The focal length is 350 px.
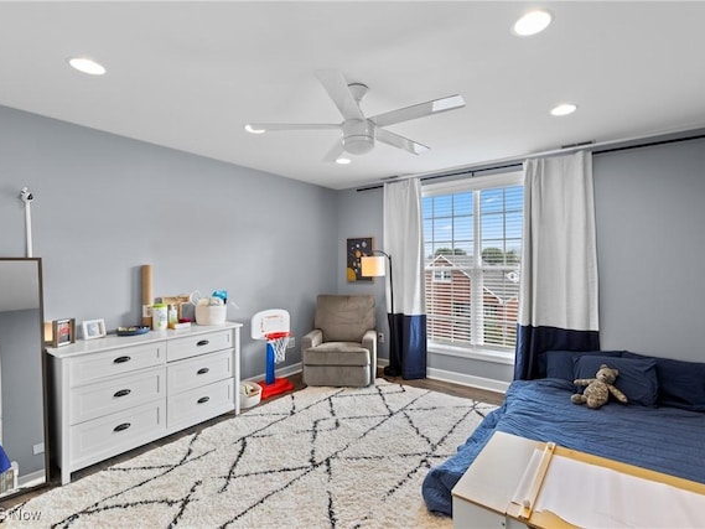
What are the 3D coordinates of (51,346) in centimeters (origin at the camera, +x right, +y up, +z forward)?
(-206, -56, 253)

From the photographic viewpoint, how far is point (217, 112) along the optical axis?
251 cm

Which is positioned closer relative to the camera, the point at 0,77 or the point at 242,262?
the point at 0,77

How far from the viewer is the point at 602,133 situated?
2824 millimetres

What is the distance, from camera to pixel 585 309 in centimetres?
313

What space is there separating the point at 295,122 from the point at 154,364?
2.13 metres

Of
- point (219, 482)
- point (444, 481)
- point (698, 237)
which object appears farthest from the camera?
point (698, 237)

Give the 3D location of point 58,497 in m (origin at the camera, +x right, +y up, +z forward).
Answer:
(-1.73, -1.38, 2.18)

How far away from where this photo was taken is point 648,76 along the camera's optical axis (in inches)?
75.9

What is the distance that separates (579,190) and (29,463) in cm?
461

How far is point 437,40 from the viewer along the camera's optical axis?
166 centimetres

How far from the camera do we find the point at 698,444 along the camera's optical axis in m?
2.00

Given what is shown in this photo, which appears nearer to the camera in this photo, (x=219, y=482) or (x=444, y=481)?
(x=444, y=481)

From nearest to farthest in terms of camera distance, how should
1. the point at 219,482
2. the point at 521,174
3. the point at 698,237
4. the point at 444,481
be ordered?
the point at 444,481 → the point at 219,482 → the point at 698,237 → the point at 521,174

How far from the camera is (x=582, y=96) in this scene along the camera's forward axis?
7.19ft

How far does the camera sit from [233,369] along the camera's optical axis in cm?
336

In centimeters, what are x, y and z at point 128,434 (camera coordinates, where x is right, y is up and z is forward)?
(-161, -123, 264)

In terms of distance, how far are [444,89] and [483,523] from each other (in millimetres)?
2155

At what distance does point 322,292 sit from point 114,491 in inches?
123

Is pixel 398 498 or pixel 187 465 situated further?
pixel 187 465

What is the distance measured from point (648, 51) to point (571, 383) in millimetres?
2408

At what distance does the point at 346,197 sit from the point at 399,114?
3202 millimetres

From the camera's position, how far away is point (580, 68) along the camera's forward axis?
1.87m
